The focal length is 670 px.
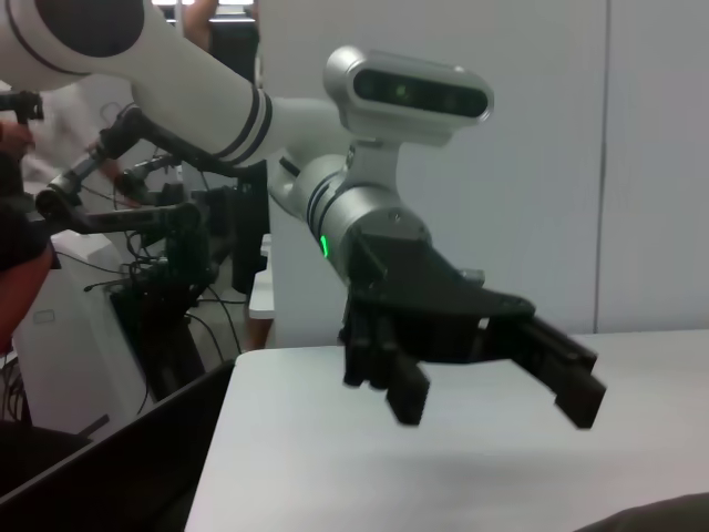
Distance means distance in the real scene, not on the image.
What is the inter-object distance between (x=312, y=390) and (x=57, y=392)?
1.390 metres

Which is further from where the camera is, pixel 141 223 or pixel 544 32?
pixel 141 223

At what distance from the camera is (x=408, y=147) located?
30.50 inches

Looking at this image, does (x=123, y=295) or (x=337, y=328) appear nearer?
(x=337, y=328)

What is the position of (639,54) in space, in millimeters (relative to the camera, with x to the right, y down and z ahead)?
(314, -241, 764)

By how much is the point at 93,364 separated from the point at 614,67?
59.19 inches

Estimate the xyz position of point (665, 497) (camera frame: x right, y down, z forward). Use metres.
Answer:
(0.196, 0.147, 0.437)

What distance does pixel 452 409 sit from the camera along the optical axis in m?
0.596

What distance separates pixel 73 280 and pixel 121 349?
0.706 ft

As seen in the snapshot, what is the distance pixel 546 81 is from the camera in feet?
2.505

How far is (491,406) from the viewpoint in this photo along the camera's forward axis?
1.975 ft

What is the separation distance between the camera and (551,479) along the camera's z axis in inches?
18.41

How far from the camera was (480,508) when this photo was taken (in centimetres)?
43.5

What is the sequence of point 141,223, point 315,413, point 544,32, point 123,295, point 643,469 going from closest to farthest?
point 643,469 < point 315,413 < point 544,32 < point 141,223 < point 123,295

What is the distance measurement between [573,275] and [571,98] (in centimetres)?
20.8

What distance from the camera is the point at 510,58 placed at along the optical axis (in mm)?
756

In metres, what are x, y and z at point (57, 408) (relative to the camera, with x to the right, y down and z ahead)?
(-0.809, 0.373, 1.806)

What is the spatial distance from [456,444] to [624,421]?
0.147 m

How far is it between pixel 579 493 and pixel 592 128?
0.469 metres

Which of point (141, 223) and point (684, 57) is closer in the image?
point (684, 57)

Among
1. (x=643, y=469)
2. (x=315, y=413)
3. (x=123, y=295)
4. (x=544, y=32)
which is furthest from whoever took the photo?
(x=123, y=295)

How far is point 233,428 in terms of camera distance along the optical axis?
0.569 meters

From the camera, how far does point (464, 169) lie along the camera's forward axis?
781mm
